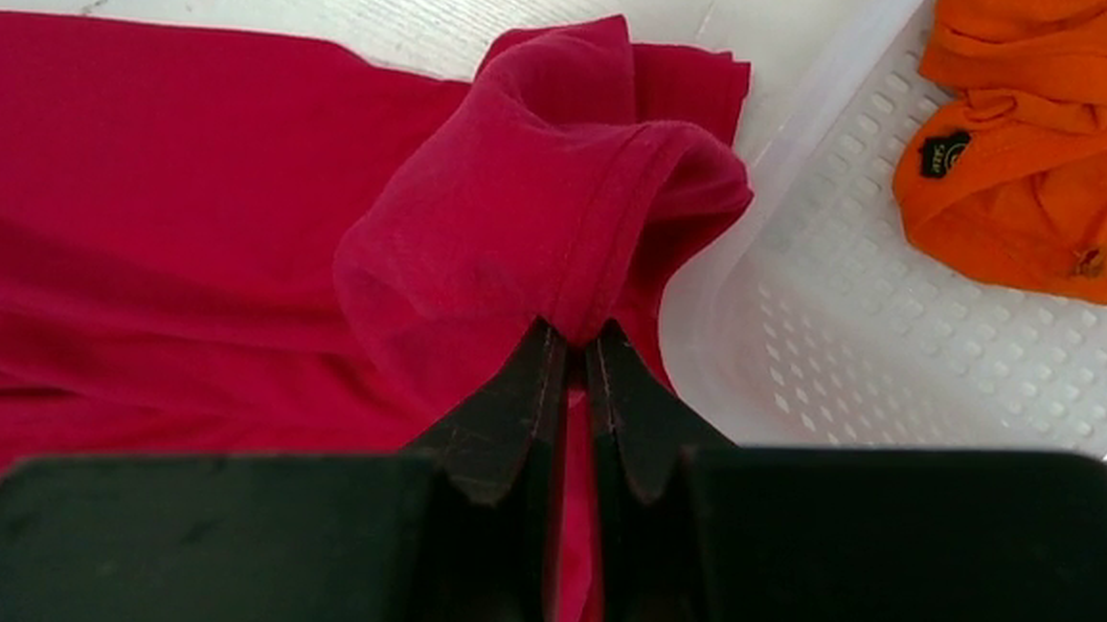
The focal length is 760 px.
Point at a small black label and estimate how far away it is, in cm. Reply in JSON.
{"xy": [945, 154], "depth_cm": 27.0}
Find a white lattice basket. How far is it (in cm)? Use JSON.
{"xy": [832, 324], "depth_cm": 31.1}
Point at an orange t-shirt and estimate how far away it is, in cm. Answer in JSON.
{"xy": [1061, 39], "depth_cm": 25.0}
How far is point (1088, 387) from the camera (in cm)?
31.5
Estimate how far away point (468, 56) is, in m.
0.291
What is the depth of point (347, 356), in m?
0.303
